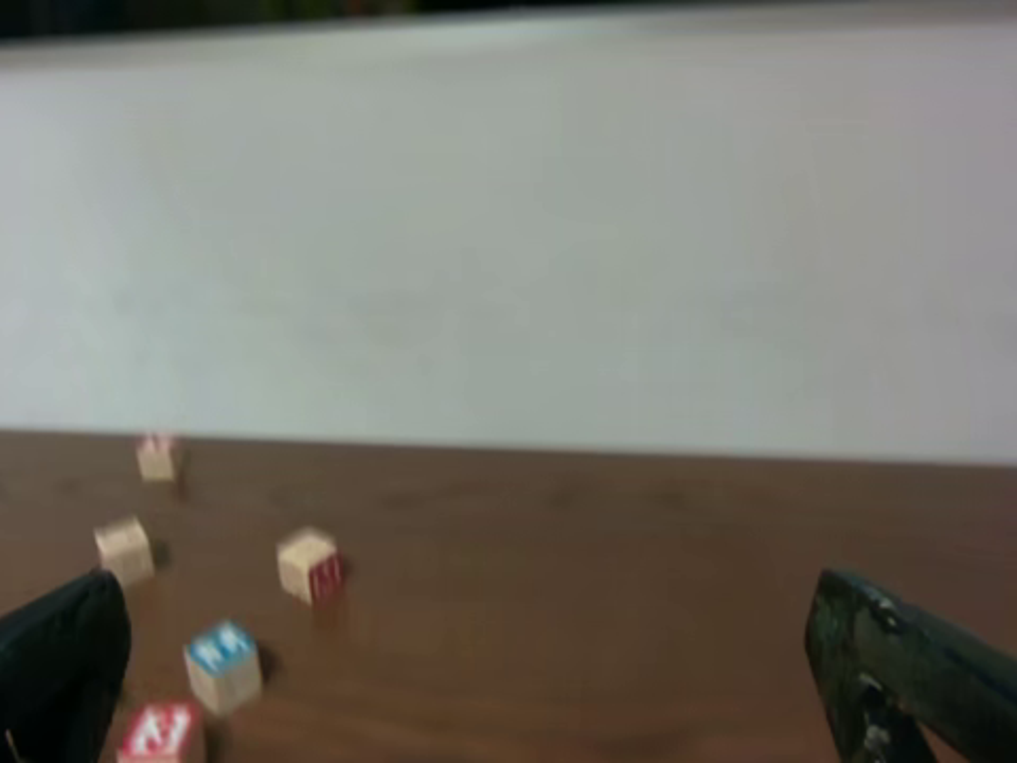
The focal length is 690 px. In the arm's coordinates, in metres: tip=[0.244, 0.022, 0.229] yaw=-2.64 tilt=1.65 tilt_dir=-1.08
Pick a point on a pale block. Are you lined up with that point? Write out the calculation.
Pale block: at (223, 675)
Spot straight below the gripper: below the picture
Error right in the picture ≈ -0.139 m
Error up in the picture ≈ 0.215 m
Picture right, in the arm's axes = (cos(yaw), sin(yaw)) = (cos(-2.64), sin(-2.64)) = (-0.877, -0.481)
Picture up, in the arm's axes = (-sin(yaw), cos(yaw)) = (0.481, -0.877)
Move = error right * picture right + error up * picture up = -0.139 * (-0.877, -0.481) + 0.215 * (0.481, -0.877) = (0.225, -0.122) m
New position = tip + move = (0.244, 0.022) + (0.225, -0.122) = (0.469, -0.100) m
Distance to move = sqrt(0.225^2 + (-0.122)^2) = 0.256 m
Lined up (within 0.02 m)? 0.256 >= 0.02, so no
